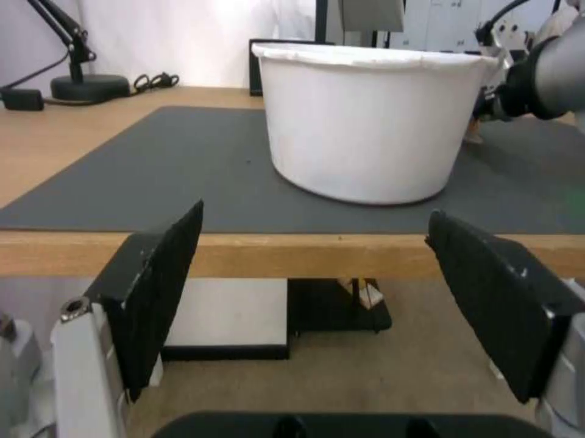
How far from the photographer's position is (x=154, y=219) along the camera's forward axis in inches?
9.51

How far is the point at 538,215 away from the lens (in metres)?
0.283

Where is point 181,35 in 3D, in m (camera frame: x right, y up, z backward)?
(-0.295, 0.369, -0.782)

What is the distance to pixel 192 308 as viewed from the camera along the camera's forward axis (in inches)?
44.19

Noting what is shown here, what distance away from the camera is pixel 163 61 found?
799mm

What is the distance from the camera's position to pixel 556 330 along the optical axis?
0.234 feet

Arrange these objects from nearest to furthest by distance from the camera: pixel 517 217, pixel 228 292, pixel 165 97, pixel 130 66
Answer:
pixel 517 217 < pixel 165 97 < pixel 130 66 < pixel 228 292

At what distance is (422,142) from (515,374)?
196 mm

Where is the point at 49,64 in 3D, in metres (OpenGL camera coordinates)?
(-0.626, 0.300, -0.749)

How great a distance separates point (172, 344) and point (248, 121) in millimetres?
904

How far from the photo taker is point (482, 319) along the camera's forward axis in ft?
0.314

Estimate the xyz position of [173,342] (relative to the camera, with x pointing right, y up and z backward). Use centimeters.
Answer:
(-46.8, -36.3, -115.4)

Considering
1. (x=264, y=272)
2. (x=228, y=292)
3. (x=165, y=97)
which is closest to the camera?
(x=264, y=272)

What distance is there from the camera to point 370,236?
0.238m

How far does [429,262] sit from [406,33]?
9.521 feet

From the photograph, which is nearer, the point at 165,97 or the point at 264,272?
the point at 264,272

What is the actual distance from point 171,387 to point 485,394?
1.152 m

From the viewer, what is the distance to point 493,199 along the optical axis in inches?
11.98

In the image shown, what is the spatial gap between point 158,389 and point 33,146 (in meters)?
0.891

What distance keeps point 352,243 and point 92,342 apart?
0.611 ft

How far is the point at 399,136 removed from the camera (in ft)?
0.808

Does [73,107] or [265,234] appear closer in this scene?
[265,234]

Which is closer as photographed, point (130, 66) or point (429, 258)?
point (429, 258)
